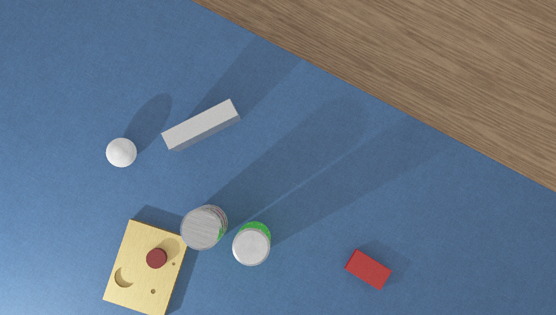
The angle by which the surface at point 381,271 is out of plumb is 90 degrees.
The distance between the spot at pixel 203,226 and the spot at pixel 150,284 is 19.1cm.
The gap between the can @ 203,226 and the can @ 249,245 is 2.4cm.
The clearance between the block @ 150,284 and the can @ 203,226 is 0.9cm.
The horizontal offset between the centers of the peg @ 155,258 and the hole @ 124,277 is 7.4cm.
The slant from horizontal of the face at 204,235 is 0 degrees.
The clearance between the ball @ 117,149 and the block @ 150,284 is 10.3cm.
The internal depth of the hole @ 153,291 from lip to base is 0.6cm.
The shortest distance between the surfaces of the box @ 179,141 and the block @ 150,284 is 15.4cm.
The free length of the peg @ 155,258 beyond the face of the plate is 1.5cm.
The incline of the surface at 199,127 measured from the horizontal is 0 degrees.
